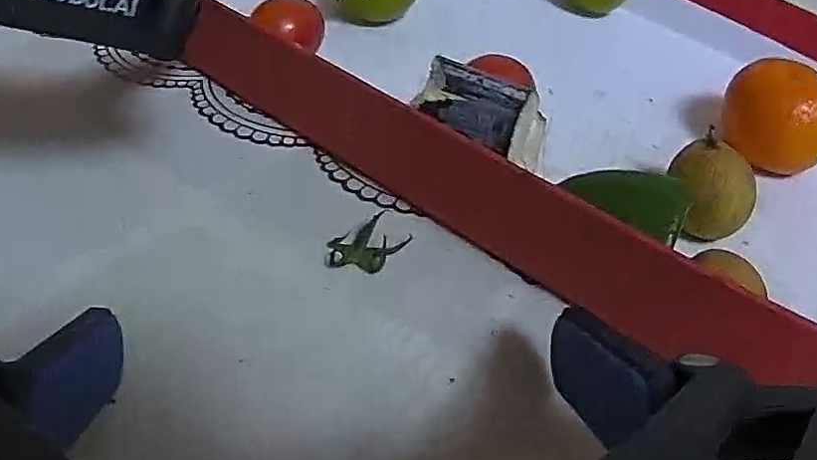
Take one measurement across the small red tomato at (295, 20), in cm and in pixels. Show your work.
True size ≈ 2.4 cm
Edge pixels: (261, 3), (323, 34)
Apparent size = √((323 - 261)² + (34 - 3)²) = 69 px
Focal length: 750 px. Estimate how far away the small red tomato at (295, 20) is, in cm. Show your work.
Distance = focal length × true size / apparent size = 750 × 2.4 / 69 = 26.1 cm
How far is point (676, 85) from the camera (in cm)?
27.2
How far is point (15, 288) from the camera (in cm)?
17.2
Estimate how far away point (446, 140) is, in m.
0.181
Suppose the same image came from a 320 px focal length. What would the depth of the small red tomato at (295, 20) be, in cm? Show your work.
Distance = focal length × true size / apparent size = 320 × 2.4 / 69 = 11.1 cm
